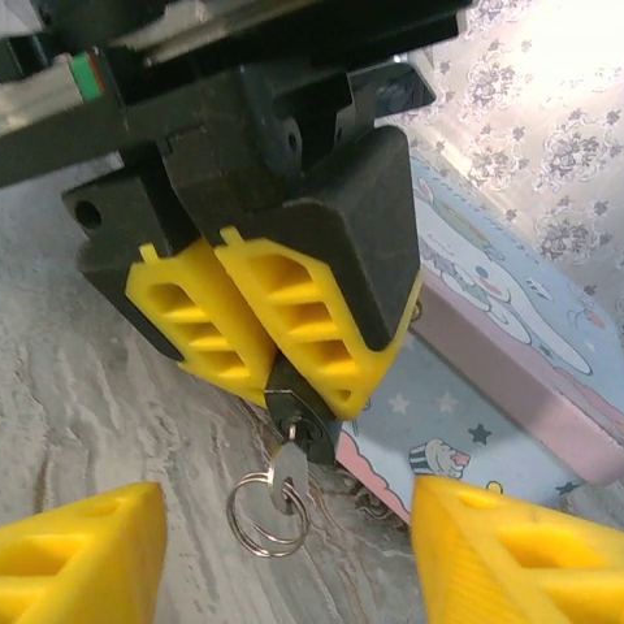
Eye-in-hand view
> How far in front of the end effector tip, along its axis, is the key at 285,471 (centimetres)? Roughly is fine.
Estimated 2 centimetres.
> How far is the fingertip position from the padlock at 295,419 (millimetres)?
My estimate: 30 millimetres.
